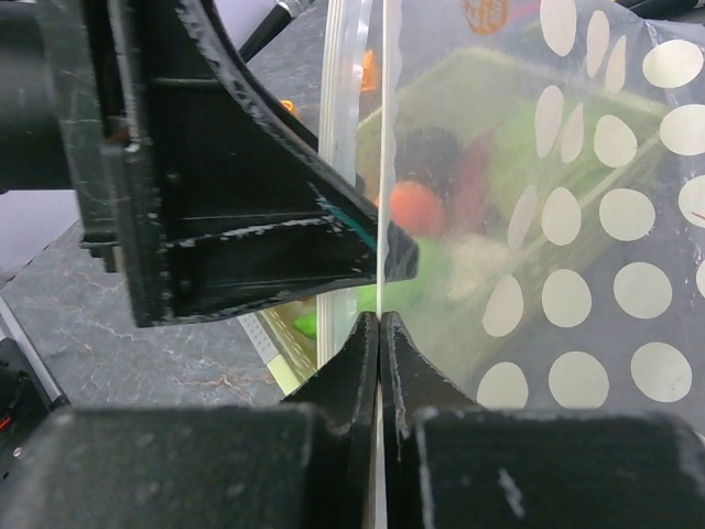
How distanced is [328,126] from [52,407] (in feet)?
1.553

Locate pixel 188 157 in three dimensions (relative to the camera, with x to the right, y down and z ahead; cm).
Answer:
(-4.1, -2.7, 12.4)

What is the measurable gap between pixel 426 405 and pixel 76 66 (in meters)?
0.104

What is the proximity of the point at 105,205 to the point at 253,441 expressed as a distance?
0.119m

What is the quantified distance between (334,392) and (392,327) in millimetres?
43

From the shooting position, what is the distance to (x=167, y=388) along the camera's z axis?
0.437 metres

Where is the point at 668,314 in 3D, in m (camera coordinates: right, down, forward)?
(0.195, 0.031, 0.280)

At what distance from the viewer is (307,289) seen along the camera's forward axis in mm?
149

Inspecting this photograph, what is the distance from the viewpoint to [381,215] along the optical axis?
0.489 ft

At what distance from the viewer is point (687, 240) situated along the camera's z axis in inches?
11.75

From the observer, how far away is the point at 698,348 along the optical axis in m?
0.268

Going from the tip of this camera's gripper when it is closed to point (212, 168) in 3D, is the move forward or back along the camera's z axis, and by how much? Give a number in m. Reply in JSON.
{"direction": "back", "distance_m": 0.022}

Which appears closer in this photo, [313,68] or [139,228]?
[139,228]

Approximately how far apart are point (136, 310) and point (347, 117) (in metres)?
0.081

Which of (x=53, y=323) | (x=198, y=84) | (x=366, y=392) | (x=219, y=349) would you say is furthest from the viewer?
(x=53, y=323)

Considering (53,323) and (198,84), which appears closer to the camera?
(198,84)

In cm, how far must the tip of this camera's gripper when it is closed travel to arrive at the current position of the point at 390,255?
2.1

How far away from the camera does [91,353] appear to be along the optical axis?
0.511 m

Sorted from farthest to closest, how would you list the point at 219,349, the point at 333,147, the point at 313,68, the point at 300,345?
1. the point at 313,68
2. the point at 219,349
3. the point at 300,345
4. the point at 333,147

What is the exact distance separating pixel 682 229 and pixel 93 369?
1.749 ft

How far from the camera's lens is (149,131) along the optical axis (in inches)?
4.49

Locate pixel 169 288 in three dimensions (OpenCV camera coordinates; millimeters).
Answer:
(-48, 6, 128)

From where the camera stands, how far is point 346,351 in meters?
0.107

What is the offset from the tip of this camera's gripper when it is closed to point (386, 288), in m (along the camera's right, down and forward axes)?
(0.002, -0.010, 0.002)

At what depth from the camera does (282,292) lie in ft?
0.481

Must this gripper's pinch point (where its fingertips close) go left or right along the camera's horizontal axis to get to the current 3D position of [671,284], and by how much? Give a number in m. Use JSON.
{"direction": "right", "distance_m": 0.194}

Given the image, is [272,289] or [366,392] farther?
[272,289]
